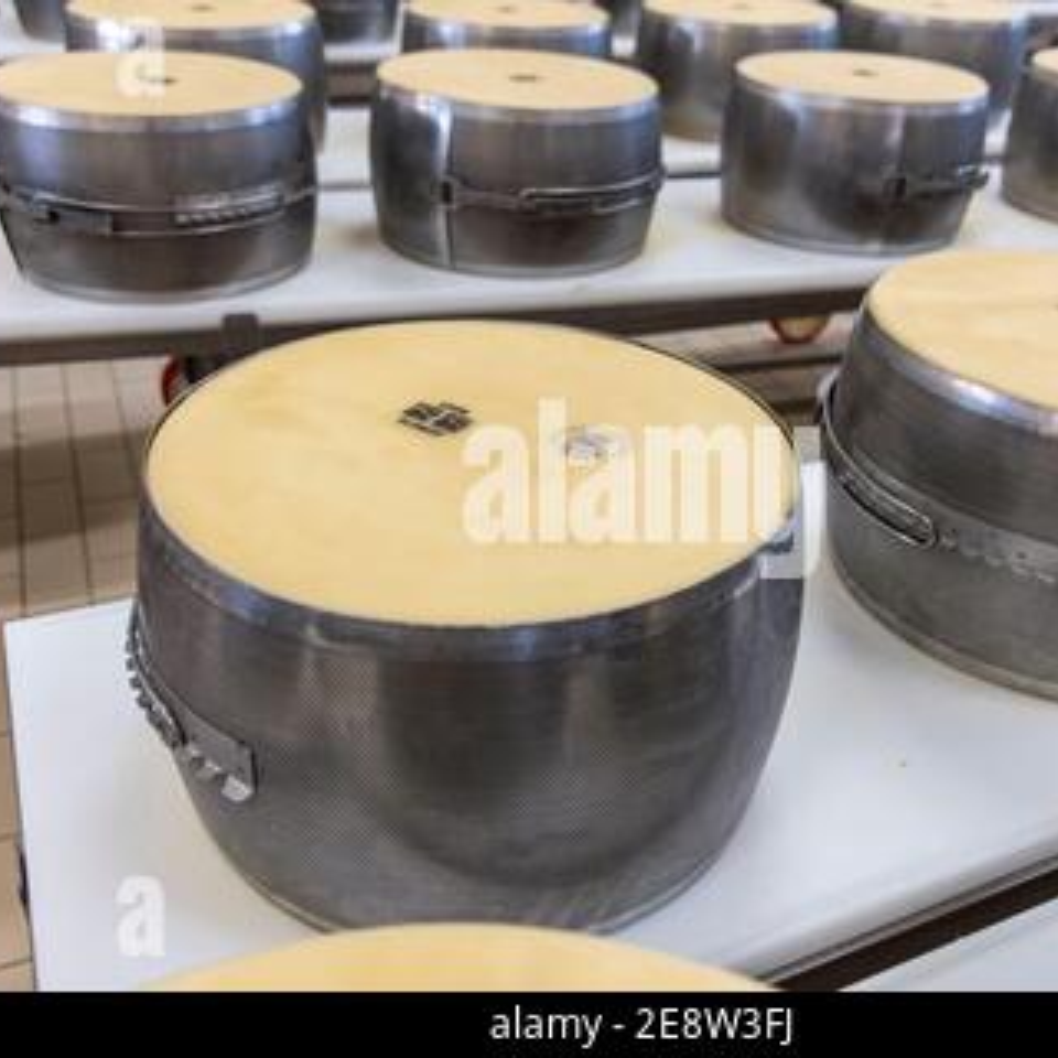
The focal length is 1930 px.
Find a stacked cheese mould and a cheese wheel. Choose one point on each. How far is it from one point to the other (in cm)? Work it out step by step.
Stacked cheese mould: pixel (467, 623), depth ≈ 131.5 cm
Cheese wheel: pixel (484, 464), depth ≈ 149.6 cm
Gap in the image plane ≈ 11.4 cm
Depth gap = 149.6 - 131.5 = 18.1 cm
Total distance = sqrt(gap in the image plane^2 + depth gap^2) = sqrt(11.4^2 + 18.1^2) = 21.4 cm
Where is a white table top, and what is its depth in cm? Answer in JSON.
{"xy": [434, 289], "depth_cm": 245.7}
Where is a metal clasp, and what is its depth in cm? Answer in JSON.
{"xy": [190, 729], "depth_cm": 140.9}
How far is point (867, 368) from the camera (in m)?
1.757
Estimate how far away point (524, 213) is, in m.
2.397
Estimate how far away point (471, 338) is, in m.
1.717
